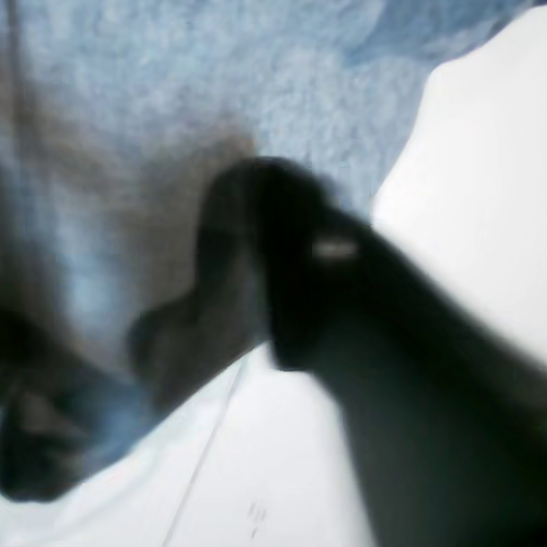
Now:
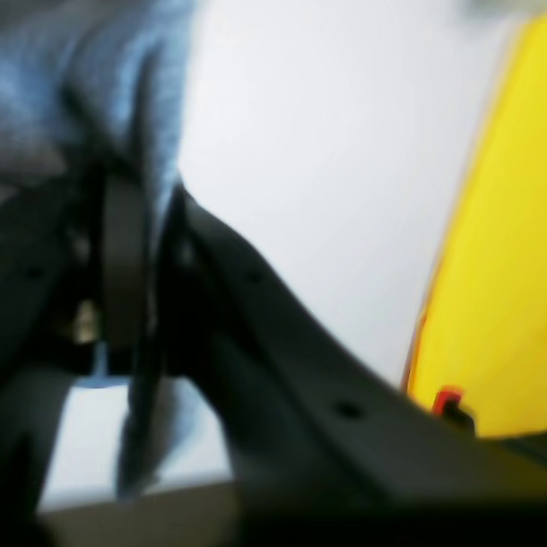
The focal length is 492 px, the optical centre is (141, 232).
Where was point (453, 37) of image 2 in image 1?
out of view
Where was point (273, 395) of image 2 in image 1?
on the gripper
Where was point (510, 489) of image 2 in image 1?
on the gripper
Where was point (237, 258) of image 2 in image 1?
on the gripper
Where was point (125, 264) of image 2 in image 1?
moved
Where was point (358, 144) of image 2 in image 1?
out of view
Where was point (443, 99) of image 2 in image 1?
out of view
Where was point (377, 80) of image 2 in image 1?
out of view
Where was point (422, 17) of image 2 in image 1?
out of view
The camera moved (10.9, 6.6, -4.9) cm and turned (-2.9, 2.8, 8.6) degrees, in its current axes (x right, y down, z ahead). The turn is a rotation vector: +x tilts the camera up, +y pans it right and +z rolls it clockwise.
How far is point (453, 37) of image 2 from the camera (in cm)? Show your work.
Same point in image 1: out of view, so can't triangulate
Depth: about 31.8 cm
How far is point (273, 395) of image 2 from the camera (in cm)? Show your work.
Same point in image 1: it moves with the camera, so can't triangulate
Depth: about 6.3 cm
